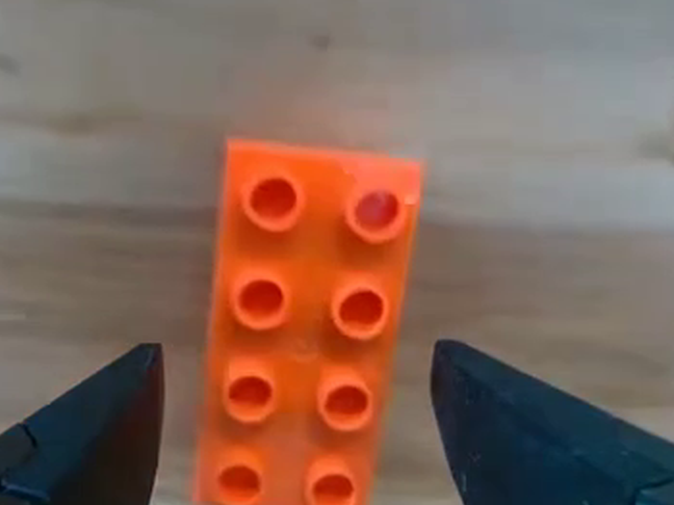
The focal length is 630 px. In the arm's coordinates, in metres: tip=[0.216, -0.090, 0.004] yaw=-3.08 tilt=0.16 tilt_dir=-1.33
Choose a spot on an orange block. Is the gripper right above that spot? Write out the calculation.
Orange block: pixel (318, 212)
Going straight down, the gripper lands at: (307, 367)
Gap right in the image ~ 0.002 m
Gap up in the image ~ 0.028 m
Image right, in the arm's axes = (cos(yaw), sin(yaw)) = (cos(-3.08), sin(-3.08)) = (-0.998, -0.062)
Image up, in the arm's axes = (-sin(yaw), cos(yaw)) = (0.062, -0.998)
Move = gap right * image right + gap up * image up = 0.002 * (-0.998, -0.062) + 0.028 * (0.062, -0.998) = (0.000, -0.028) m
New position = tip + move = (0.216, -0.090) + (0.000, -0.028) = (0.216, -0.118) m
Distance to move = sqrt(0.000**2 + (-0.028)**2) = 0.028 m
Lined up (within 0.02 m)? 0.028 >= 0.02, so no
